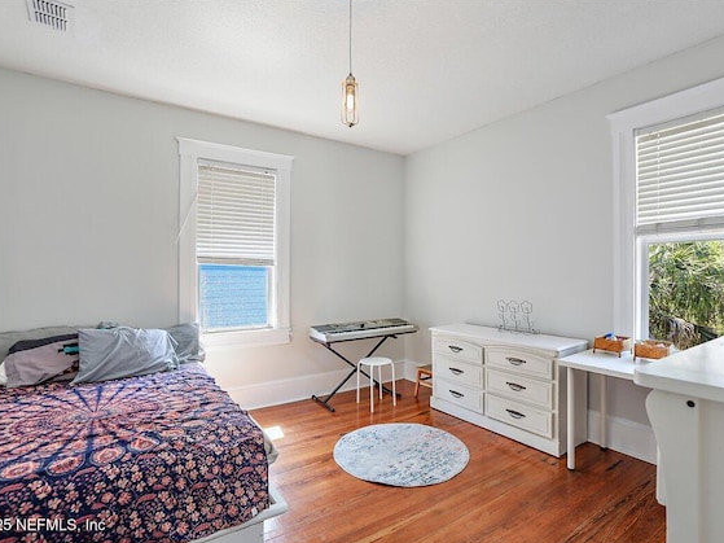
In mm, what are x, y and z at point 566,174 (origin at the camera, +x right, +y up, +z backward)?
(1615, 765, -3034)

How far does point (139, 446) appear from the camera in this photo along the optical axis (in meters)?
1.63

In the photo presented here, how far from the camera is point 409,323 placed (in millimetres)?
4515

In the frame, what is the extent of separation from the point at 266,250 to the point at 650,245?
313cm

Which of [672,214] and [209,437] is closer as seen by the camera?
[209,437]

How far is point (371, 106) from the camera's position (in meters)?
3.31

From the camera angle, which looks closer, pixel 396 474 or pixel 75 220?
pixel 396 474

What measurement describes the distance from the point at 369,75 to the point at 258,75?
79 cm

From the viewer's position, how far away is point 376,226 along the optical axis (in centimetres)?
448

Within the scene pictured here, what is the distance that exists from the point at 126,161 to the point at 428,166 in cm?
288

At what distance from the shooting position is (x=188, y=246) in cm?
343

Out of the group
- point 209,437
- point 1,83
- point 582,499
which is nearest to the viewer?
point 209,437

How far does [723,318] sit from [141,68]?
415cm

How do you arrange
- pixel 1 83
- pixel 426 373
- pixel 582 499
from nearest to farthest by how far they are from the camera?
pixel 582 499 < pixel 1 83 < pixel 426 373

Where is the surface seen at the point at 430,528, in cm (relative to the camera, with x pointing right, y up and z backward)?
(35, -128, -195)

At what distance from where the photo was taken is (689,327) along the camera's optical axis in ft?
8.15

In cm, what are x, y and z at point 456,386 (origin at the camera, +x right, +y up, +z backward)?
(83, -101, -338)

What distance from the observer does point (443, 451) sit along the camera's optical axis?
274 centimetres

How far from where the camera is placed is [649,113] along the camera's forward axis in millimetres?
2550

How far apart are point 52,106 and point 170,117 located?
2.54ft

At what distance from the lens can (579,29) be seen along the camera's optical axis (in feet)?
7.31

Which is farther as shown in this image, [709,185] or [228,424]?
[709,185]

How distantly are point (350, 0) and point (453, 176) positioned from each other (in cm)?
228
